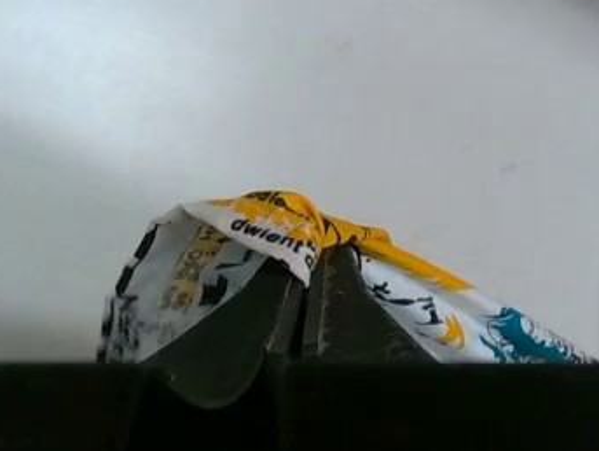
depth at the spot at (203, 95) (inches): 19.1
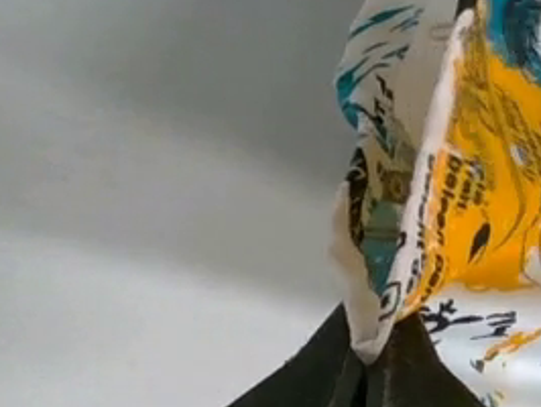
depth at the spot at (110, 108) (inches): 11.6
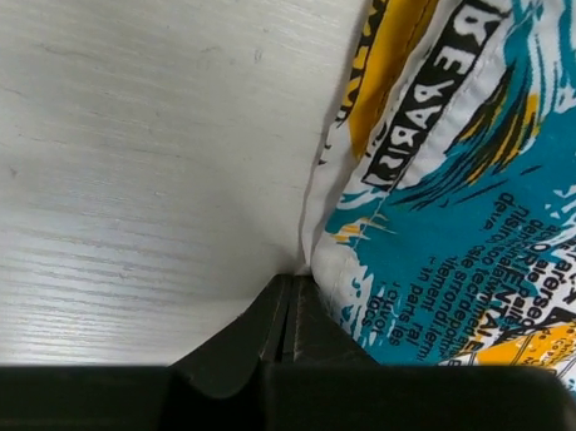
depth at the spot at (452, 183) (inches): 4.1
